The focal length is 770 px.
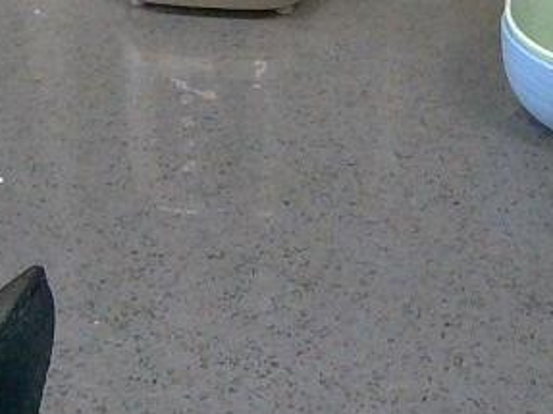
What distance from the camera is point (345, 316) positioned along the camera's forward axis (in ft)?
1.05

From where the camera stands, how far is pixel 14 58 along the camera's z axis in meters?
0.50

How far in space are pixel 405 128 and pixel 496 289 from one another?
0.431ft

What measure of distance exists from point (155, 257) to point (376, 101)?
18.5 cm

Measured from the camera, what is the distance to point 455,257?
1.151 feet

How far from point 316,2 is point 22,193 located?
0.29 meters

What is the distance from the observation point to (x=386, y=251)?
0.35m

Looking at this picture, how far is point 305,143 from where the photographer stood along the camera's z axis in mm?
424

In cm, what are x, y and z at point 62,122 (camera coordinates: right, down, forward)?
(-12.1, -4.8, 43.5)

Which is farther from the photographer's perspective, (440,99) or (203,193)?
(440,99)

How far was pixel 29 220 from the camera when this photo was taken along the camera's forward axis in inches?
14.39

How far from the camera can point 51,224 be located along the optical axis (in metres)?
0.36

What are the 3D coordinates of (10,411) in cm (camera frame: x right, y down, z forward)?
(-3.0, 2.3, 9.0)

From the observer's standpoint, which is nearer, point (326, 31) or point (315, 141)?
point (315, 141)

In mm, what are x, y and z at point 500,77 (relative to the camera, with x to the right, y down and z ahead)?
(144, -83, 488)

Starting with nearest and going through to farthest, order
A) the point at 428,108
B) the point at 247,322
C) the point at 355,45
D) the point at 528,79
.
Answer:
the point at 247,322, the point at 528,79, the point at 428,108, the point at 355,45

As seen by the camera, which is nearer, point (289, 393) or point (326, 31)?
point (289, 393)

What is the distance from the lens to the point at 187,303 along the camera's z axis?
1.068 feet

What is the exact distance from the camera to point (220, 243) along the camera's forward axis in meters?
0.36

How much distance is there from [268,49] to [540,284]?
256 millimetres

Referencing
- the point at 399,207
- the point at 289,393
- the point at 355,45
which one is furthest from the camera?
the point at 355,45

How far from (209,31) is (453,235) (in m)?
0.26

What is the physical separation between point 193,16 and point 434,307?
31.8cm
